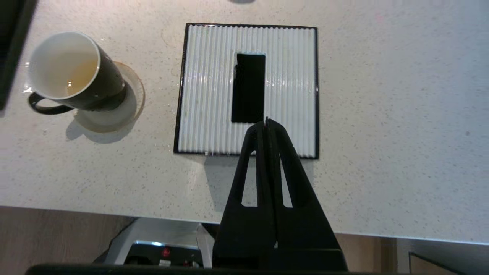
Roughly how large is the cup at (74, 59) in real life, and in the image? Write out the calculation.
Real span ≈ 9.5 cm
Edge pixels: (72, 32), (78, 108)
Apparent span = sqrt((78 - 72)^2 + (108 - 32)^2) = 76 px
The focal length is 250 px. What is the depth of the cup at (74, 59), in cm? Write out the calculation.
Depth = focal length * real span / apparent span = 250 * 9.5 / 76 = 31.2 cm
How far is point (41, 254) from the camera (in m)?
1.152
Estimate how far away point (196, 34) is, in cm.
24.0
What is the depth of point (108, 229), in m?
1.152
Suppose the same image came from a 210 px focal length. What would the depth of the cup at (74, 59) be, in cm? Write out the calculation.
Depth = focal length * real span / apparent span = 210 * 9.5 / 76 = 26.2 cm
